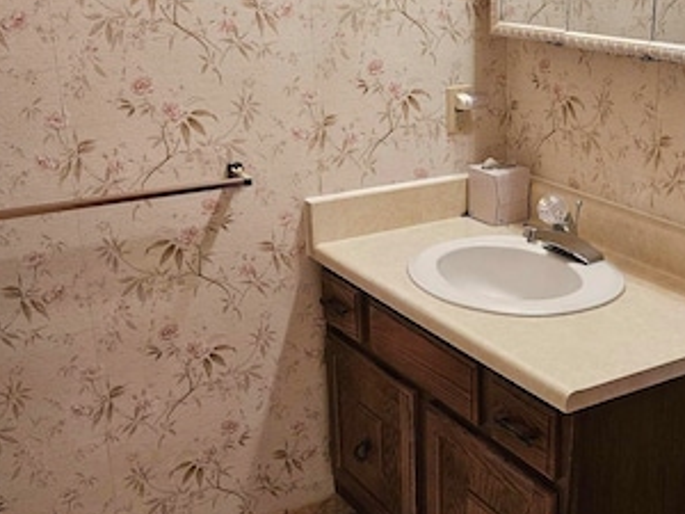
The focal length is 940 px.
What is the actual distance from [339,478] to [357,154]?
2.65 feet

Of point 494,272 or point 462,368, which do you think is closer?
point 462,368

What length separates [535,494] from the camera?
157 cm

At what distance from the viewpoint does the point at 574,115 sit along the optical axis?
2084 mm

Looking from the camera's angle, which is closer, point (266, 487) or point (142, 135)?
point (142, 135)

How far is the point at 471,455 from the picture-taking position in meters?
1.75

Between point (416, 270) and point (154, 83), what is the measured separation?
64cm

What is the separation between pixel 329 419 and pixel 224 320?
0.39m

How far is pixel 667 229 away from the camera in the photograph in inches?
73.0

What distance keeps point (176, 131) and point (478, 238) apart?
694mm

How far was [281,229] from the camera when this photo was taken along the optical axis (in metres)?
2.13

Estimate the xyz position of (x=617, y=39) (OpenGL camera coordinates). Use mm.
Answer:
(553, 438, -1832)

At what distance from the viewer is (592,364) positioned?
1.49m

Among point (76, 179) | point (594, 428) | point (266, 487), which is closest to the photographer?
point (594, 428)

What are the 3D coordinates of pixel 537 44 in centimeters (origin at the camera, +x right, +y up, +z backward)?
(46, 50, -215)

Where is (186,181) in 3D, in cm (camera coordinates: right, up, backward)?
(-31, 16, -201)

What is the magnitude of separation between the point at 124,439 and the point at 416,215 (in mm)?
817

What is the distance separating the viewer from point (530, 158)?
226 cm

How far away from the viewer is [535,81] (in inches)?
86.2

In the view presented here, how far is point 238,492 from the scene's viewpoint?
2269 mm

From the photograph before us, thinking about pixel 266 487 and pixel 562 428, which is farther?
pixel 266 487

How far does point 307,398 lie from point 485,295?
0.52 metres

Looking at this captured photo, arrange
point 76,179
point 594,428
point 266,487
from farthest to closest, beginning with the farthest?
point 266,487 → point 76,179 → point 594,428
